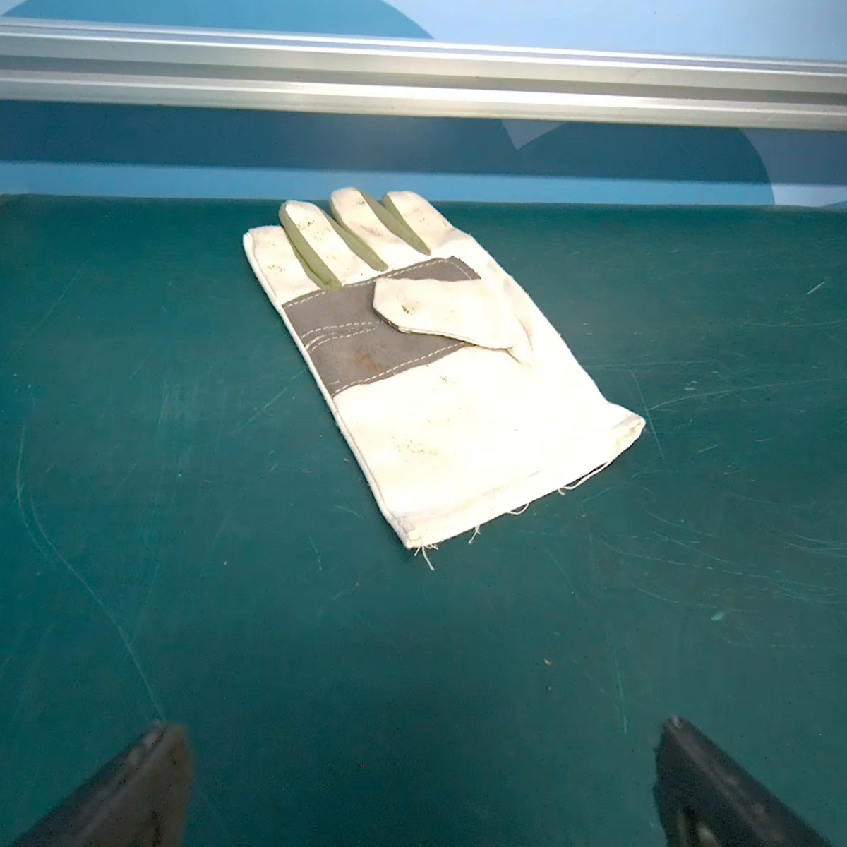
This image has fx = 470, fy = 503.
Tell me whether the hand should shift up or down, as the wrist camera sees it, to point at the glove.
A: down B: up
B
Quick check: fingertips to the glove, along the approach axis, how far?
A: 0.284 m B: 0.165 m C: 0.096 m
B
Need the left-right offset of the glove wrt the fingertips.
0.006 m right
